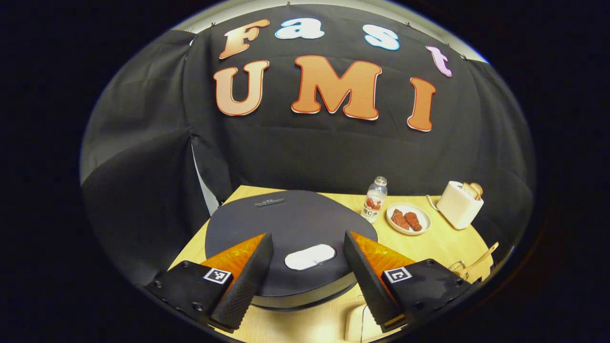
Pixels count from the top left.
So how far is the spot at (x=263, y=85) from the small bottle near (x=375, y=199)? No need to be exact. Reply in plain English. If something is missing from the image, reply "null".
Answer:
They're about 65 cm apart.
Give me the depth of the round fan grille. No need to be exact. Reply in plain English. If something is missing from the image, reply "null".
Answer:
null
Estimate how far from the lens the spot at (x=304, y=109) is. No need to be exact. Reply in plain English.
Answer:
Maybe 56 cm.
